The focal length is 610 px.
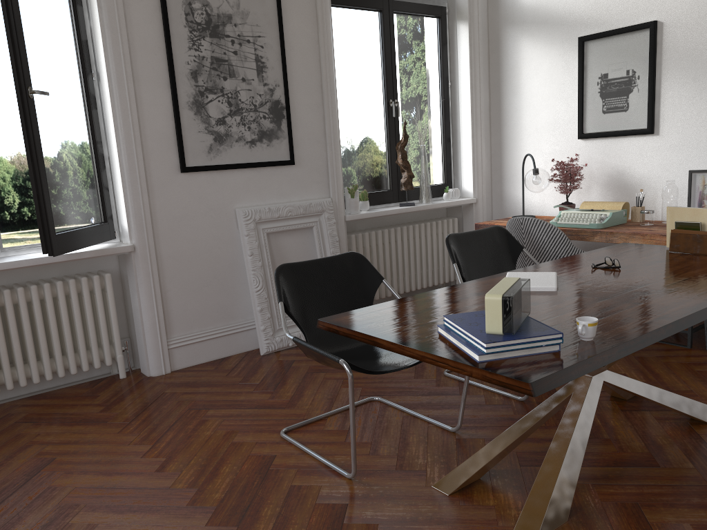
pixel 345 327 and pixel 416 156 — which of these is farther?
pixel 416 156

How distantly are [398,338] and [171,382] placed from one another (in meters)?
2.39

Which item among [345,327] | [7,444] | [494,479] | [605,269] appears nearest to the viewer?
[345,327]

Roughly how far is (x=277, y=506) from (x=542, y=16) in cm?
462

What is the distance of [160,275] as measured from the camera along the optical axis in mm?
4094

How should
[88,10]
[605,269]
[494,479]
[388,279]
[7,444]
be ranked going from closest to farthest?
[494,479], [605,269], [7,444], [88,10], [388,279]

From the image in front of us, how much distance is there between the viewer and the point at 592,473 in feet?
8.39

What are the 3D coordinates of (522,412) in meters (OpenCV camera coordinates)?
(0.88, 0.70, 3.19)

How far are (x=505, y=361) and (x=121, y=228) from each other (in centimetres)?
306

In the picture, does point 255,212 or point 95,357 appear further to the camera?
point 255,212

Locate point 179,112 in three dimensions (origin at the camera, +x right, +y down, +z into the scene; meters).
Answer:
(-1.14, -1.09, 4.02)

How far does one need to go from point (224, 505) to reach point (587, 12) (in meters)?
4.58

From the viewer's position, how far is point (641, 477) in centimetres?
250

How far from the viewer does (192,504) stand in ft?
8.29

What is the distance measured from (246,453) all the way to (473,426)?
1.13 m

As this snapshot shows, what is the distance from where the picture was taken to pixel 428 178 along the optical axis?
5.54 metres

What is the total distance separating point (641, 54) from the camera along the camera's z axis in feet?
15.2

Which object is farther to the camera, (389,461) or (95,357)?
(95,357)

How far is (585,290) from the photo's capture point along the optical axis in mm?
2568

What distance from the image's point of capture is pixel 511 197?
5820mm

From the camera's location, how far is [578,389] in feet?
8.66

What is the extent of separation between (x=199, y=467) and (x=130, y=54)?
8.43 ft

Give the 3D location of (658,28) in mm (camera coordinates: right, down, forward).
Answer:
(2242, -1838, 4502)
